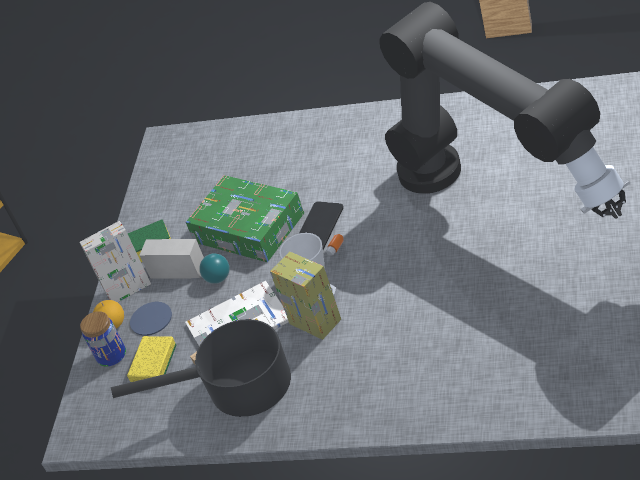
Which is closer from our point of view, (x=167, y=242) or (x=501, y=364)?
(x=501, y=364)

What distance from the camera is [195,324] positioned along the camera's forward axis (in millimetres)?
2749

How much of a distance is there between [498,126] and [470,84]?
507mm

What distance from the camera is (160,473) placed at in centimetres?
333.8

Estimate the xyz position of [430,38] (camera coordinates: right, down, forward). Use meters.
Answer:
(0.213, -0.389, 2.554)

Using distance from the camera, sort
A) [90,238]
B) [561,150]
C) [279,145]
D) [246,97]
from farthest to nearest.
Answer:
1. [246,97]
2. [279,145]
3. [90,238]
4. [561,150]

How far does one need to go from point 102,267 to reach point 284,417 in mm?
550

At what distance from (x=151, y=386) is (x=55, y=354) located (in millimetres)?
1279

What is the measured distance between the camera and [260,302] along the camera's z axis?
2.75 meters

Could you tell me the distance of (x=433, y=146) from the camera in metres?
2.81

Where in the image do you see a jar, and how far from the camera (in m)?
(102, 339), 2.674 m

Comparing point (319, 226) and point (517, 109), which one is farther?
point (319, 226)

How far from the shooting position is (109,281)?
2823mm

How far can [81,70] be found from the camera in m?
4.72

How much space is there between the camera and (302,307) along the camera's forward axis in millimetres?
2605

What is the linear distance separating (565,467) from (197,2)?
249.5 cm

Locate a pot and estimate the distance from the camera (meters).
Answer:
[232, 366], 2.648 meters

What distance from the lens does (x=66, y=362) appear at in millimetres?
3698

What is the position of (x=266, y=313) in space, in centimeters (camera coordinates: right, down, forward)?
(-11.0, 15.1, 272.3)
